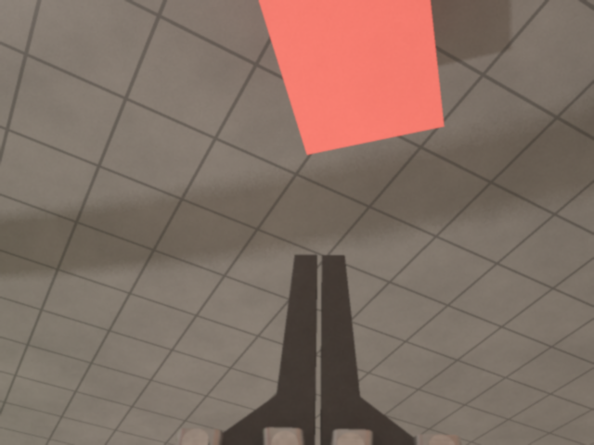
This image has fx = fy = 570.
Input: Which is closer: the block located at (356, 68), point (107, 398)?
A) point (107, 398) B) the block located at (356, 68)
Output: B) the block located at (356, 68)
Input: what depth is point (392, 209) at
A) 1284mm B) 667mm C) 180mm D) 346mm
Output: D) 346mm
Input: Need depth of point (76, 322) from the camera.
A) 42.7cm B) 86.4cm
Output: A) 42.7cm
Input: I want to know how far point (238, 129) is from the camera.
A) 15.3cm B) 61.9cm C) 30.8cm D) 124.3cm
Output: C) 30.8cm
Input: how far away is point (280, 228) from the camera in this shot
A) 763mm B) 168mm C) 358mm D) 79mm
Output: C) 358mm
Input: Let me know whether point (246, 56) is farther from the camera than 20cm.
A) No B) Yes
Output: B) Yes
